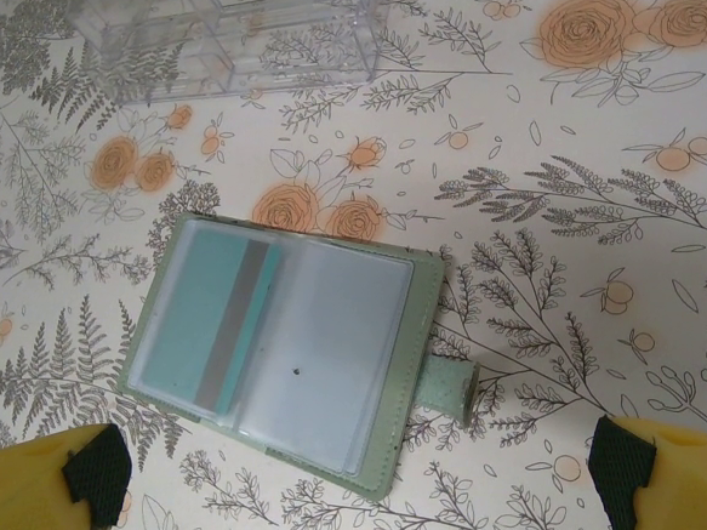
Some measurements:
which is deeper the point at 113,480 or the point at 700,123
the point at 700,123
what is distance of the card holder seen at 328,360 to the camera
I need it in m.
0.213 m
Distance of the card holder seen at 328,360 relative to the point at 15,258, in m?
0.256 m
